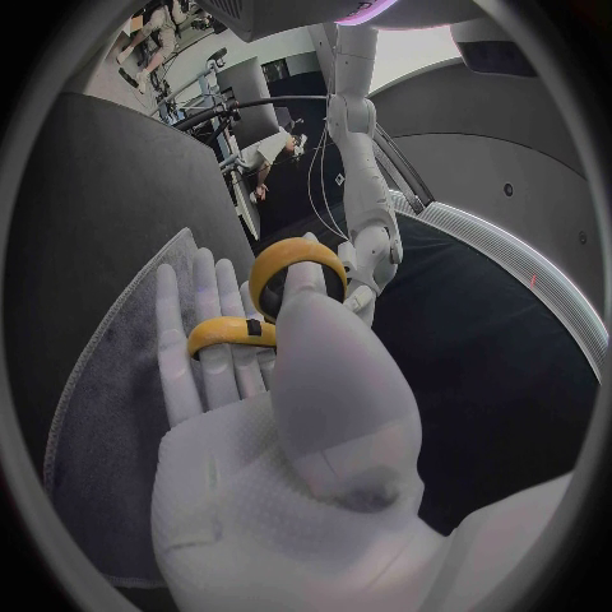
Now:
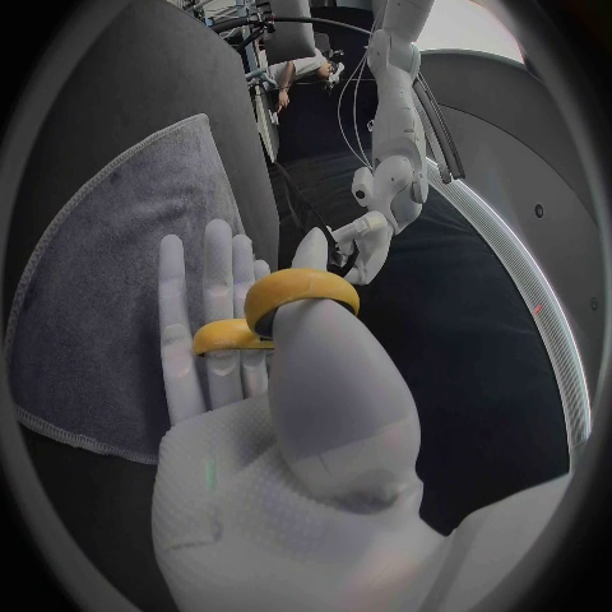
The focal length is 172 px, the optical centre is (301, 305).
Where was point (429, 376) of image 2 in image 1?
[445, 401]
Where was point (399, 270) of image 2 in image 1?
[394, 310]
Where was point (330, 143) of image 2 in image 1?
[306, 206]
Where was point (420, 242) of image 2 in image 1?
[407, 274]
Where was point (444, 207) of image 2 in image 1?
[420, 229]
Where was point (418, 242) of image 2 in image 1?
[406, 275]
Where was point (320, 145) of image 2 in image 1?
[297, 211]
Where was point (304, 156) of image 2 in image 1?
[283, 225]
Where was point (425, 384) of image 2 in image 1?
[443, 410]
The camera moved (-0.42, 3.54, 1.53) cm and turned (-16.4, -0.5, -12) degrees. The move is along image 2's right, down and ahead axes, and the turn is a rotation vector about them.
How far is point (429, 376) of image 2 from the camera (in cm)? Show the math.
In image 1: (445, 401)
Lens distortion: too large to triangulate
Estimated depth ≈ 65.0 cm
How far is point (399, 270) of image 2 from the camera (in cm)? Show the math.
In image 1: (394, 310)
Lens distortion: too large to triangulate
Estimated depth ≈ 96.1 cm
